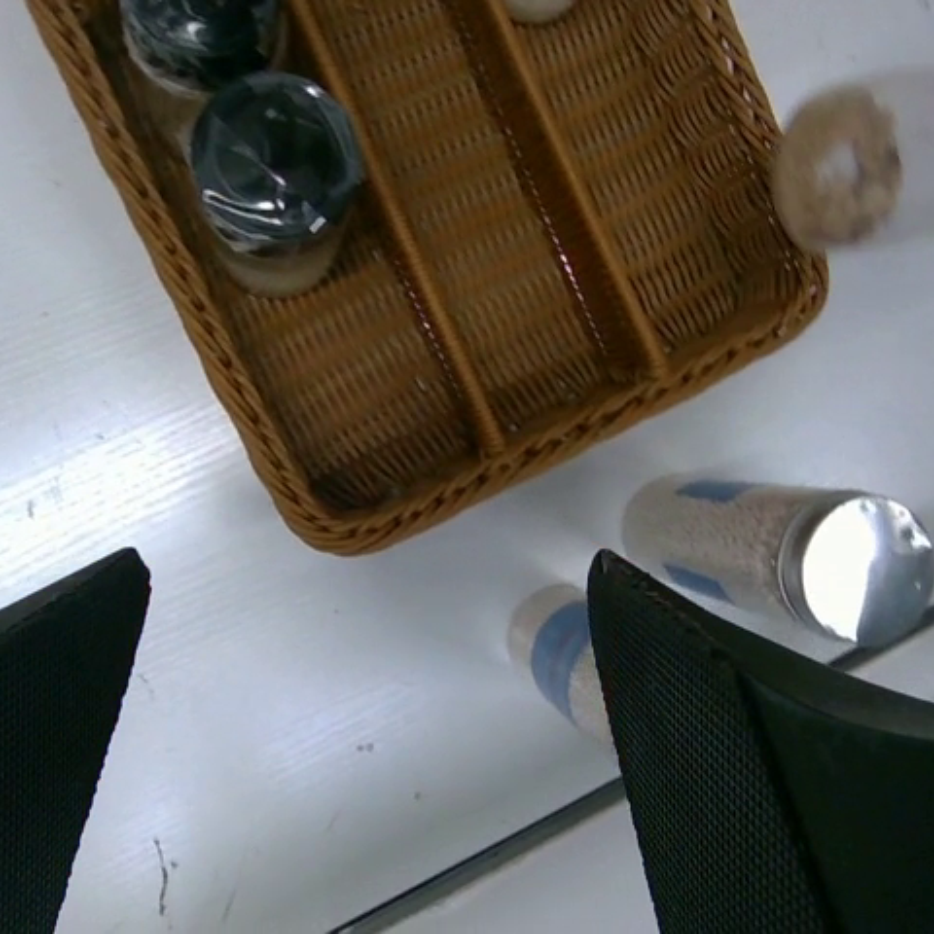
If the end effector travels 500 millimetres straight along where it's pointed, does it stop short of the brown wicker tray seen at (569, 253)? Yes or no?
no
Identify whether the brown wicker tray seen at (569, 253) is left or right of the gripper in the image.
right
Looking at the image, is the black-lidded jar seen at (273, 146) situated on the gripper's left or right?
left
